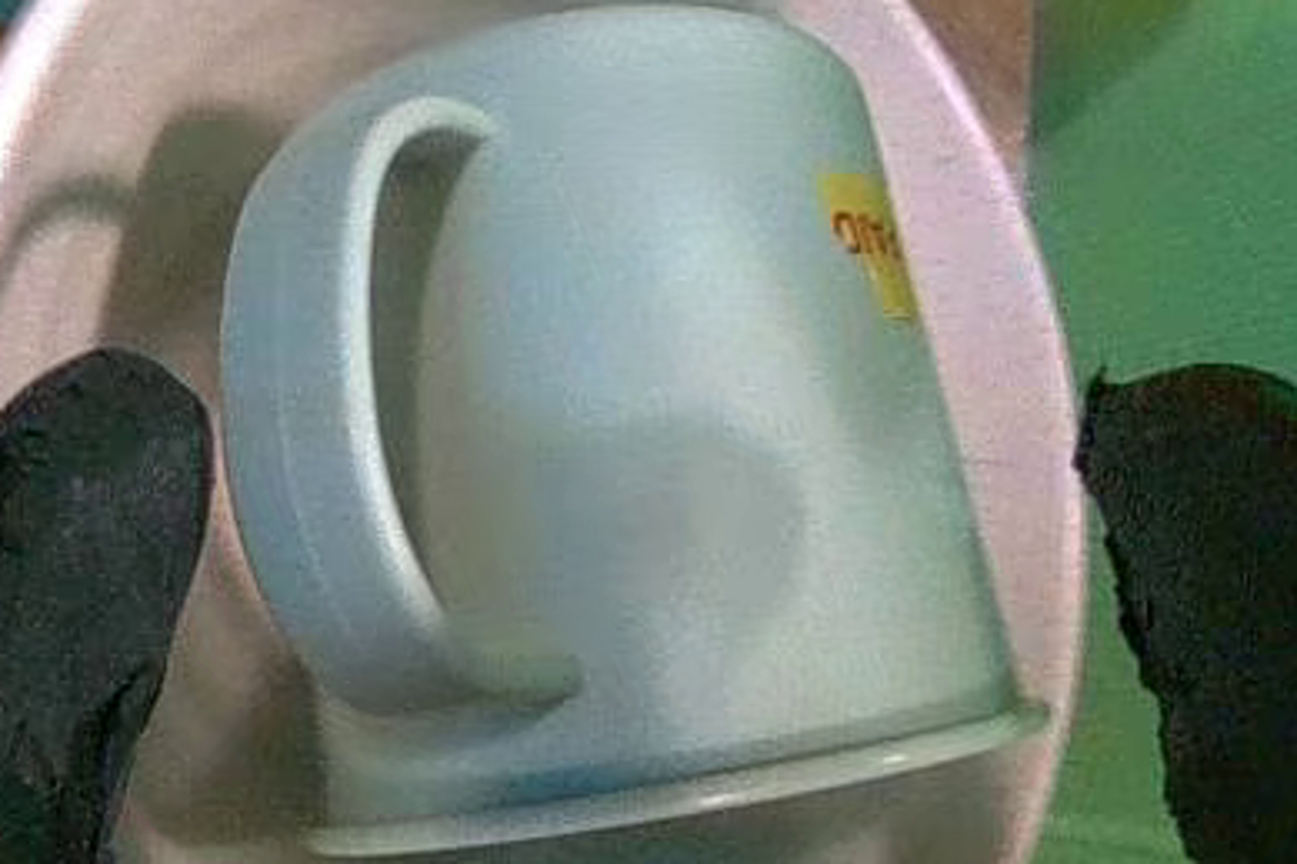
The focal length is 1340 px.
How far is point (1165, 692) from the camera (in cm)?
9.3
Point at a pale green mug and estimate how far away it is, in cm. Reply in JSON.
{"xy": [628, 398], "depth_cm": 11.5}
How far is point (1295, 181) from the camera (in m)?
0.25
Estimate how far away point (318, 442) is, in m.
0.10
